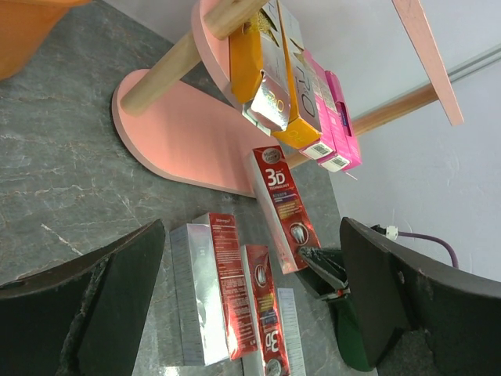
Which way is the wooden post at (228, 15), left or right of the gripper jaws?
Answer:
Left
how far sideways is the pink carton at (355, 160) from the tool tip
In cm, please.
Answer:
14.4 centimetres right
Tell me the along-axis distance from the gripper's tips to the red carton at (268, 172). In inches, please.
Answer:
About 9.7 inches
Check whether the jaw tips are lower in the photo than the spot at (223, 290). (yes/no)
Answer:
No
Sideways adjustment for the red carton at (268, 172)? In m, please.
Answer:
0.024 metres right
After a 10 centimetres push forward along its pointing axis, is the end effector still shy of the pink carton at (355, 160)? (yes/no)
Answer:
Yes
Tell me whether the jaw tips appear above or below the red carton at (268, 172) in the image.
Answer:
Below
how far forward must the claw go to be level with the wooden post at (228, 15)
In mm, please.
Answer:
About 238 millimetres
